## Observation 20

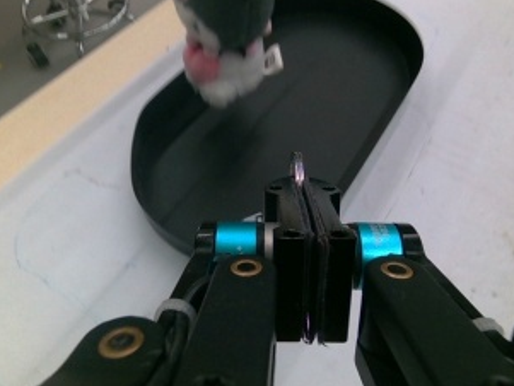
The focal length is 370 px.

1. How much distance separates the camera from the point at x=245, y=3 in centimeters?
20.4 centimetres.
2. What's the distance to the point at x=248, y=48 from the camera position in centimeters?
23.7 centimetres.
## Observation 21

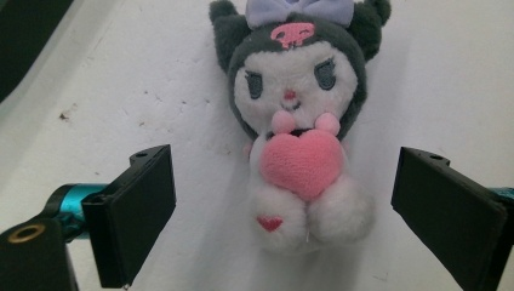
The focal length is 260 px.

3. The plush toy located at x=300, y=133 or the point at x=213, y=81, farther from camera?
The point at x=213, y=81.
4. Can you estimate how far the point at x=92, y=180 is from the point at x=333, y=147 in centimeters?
13.4 centimetres.
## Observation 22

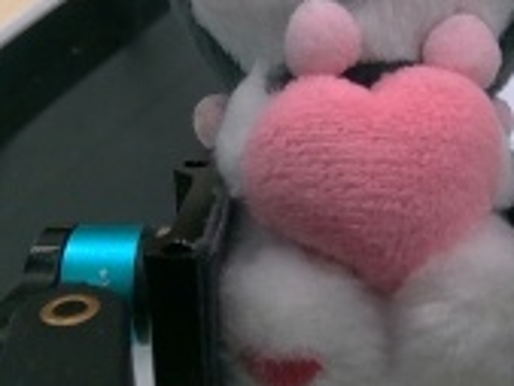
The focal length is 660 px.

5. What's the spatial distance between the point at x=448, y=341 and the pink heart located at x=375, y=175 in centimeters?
1.9 centimetres.
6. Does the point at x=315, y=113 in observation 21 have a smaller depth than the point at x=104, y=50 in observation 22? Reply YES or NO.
YES.
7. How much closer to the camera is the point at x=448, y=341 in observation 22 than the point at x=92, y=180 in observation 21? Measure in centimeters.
8.3 centimetres.
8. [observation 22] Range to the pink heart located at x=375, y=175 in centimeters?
5.9 centimetres.
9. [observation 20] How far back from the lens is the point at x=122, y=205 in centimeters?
26.1 centimetres.
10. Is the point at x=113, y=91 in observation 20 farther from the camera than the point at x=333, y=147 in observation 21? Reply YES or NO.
YES.
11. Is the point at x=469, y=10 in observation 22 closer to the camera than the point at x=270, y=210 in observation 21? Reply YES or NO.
YES.
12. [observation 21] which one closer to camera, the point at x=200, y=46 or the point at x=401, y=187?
The point at x=401, y=187.
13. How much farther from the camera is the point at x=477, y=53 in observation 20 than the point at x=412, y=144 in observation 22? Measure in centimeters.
30.2 centimetres.
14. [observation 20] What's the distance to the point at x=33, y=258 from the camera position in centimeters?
24.0 centimetres.
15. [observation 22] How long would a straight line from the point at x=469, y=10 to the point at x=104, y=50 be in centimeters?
30.5 centimetres.
